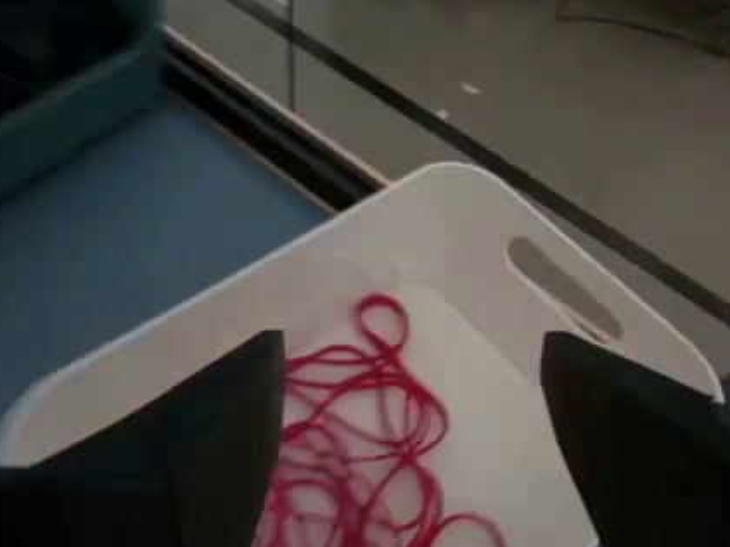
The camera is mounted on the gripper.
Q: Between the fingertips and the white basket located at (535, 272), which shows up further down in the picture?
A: the fingertips
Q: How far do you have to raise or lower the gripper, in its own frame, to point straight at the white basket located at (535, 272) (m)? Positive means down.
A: +0.033
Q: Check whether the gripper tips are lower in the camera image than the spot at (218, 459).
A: no
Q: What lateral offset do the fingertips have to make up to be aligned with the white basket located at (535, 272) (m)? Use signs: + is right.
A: +0.059
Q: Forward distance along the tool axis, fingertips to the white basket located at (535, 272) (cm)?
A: 12.3
